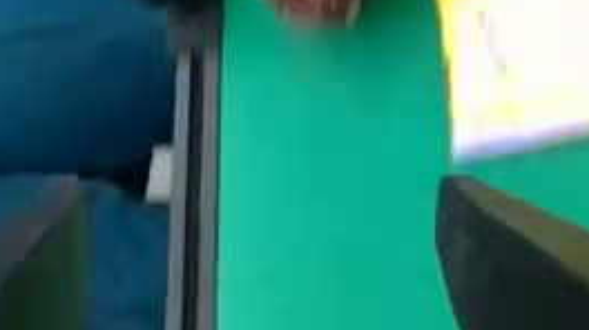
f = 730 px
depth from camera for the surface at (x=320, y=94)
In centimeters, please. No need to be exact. 24 centimeters
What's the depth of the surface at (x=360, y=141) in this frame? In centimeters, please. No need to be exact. 22 centimeters
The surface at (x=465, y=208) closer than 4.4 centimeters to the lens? no
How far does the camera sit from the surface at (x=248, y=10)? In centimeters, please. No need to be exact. 26 centimeters
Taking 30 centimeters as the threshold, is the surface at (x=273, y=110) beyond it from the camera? no
